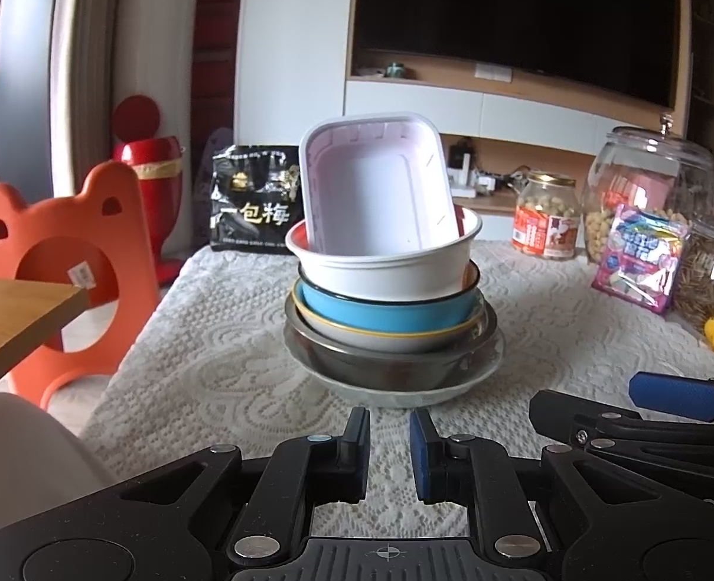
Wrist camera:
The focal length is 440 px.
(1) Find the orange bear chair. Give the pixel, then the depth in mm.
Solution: column 67, row 270, 651 mm
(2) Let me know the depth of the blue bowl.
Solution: 290 mm
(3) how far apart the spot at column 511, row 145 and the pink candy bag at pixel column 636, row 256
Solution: 1728 mm
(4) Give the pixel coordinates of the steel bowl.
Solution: column 380, row 368
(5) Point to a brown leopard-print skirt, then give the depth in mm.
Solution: No brown leopard-print skirt in view, so I can't say.
